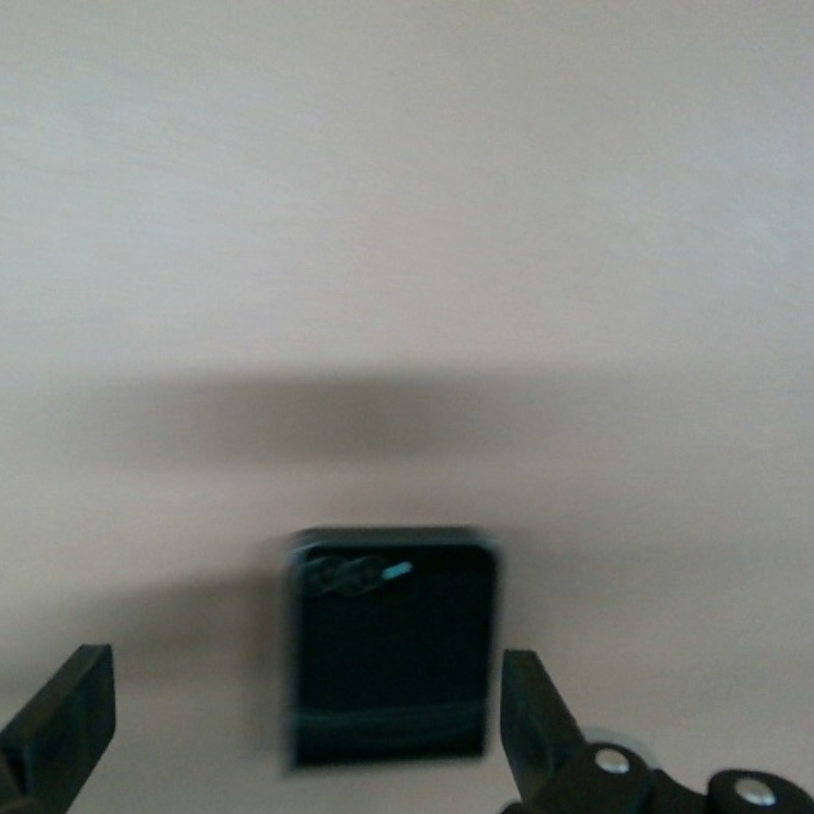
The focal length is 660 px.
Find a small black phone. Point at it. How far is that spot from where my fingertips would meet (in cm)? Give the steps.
Where the fingertips would meet: at (310, 662), depth ≈ 16.4 cm
Small black phone: at (392, 606), depth ≈ 21.1 cm
Forward = object depth - fingertip depth = 21.1 - 16.4 = 4.7 cm
Right of the fingertips ≈ 2.4 cm
Down from the fingertips ≈ -0.1 cm
Total distance = sqrt(forward^2 + right^2 + down^2) = sqrt(4.7^2 + 2.4^2 + (-0.1)^2) = 5.3 cm
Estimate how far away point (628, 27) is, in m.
0.21
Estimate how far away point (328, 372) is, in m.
0.21
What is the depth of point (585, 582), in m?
0.24
